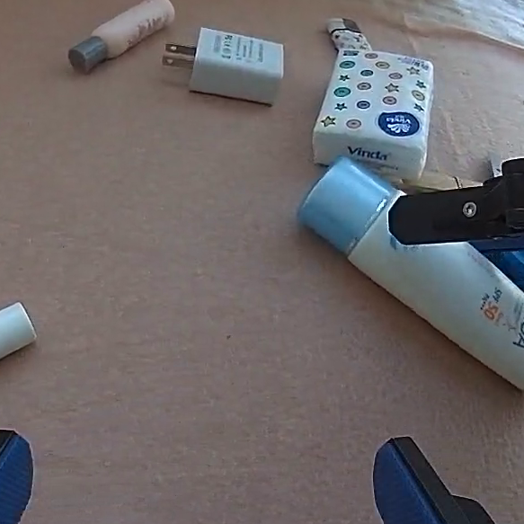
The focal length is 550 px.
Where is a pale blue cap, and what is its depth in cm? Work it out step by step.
Position in the image: (347, 198)
Edge pixels: (316, 182), (371, 223)
Size in pixels = √((371 − 316)² + (223 − 182)²) = 69 px
Real size ≈ 2.8 cm
Distance from the camera = focal length × real size ÷ size in pixels = 550 × 2.8 ÷ 69 = 22.3 cm
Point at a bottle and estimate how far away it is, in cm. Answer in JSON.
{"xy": [452, 287], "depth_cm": 21.4}
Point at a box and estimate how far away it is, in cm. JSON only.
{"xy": [372, 120], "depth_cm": 24.3}
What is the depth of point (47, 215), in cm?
22.8
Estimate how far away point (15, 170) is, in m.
0.238
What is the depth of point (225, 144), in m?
0.265
